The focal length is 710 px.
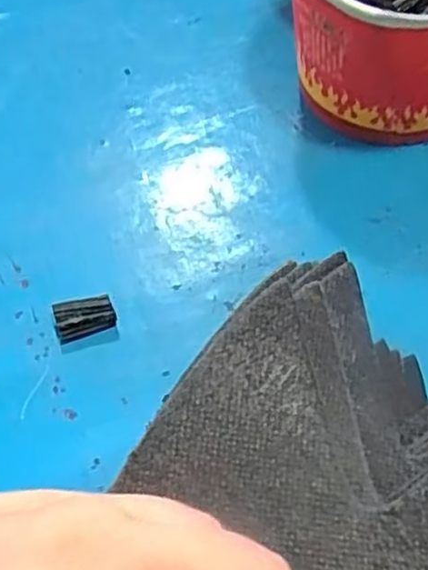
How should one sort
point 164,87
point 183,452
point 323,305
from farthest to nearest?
point 164,87 → point 323,305 → point 183,452

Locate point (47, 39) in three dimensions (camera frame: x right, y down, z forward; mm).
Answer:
(-93, -137, 420)

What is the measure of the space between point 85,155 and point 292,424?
0.789 ft

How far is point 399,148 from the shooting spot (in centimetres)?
37.5

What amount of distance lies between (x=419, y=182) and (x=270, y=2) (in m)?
0.15

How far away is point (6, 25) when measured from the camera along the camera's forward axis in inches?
16.81

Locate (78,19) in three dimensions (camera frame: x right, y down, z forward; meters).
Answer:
(-0.077, -0.150, 0.427)

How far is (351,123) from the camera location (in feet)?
1.22

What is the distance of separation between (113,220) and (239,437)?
201 mm

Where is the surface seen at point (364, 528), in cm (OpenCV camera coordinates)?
(3.6, 5.7, 16.3)

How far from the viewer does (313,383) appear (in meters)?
0.18

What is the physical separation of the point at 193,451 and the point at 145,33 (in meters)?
0.31

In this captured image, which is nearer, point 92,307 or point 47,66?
point 92,307

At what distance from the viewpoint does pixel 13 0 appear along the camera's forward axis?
1.445 ft

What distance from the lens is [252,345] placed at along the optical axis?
0.600ft

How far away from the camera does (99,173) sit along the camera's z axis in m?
0.37

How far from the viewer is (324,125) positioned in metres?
0.38

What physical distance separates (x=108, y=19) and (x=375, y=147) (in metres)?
0.17

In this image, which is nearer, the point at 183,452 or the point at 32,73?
the point at 183,452

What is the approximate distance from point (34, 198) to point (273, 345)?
0.21m

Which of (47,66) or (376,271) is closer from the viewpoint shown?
(376,271)

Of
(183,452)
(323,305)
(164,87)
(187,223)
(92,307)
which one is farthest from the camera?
(164,87)

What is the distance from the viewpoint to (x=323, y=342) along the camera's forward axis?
19.0 cm
